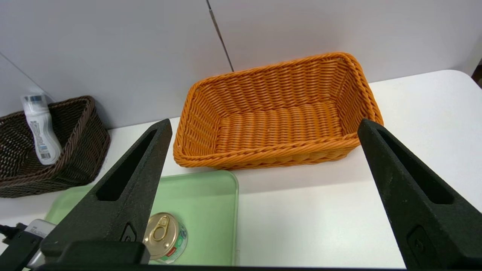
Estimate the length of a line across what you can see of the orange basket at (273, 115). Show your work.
Real size ≈ 18.2 cm
Opposite edges: (265, 66), (283, 166)
Size in pixels = √((283 - 265)² + (166 - 66)²) = 102 px
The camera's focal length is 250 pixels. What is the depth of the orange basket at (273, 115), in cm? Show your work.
Depth = focal length × real size / size in pixels = 250 × 18.2 / 102 = 44.6 cm
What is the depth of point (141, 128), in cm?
58.6
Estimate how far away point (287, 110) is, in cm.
47.4
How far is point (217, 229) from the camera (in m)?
0.367
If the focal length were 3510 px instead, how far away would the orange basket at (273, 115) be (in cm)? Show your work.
Depth = focal length × real size / size in pixels = 3510 × 18.2 / 102 = 626.3 cm
